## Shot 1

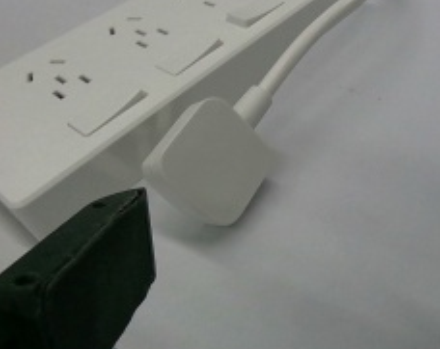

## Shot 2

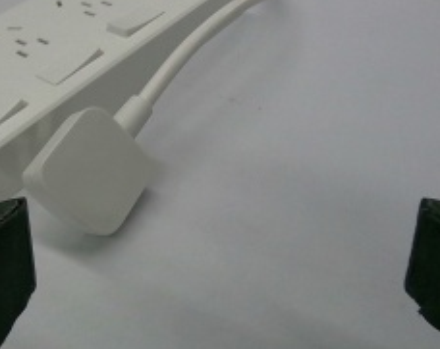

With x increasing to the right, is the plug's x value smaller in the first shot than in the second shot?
no
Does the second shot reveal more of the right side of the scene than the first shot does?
yes
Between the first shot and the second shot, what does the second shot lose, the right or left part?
left
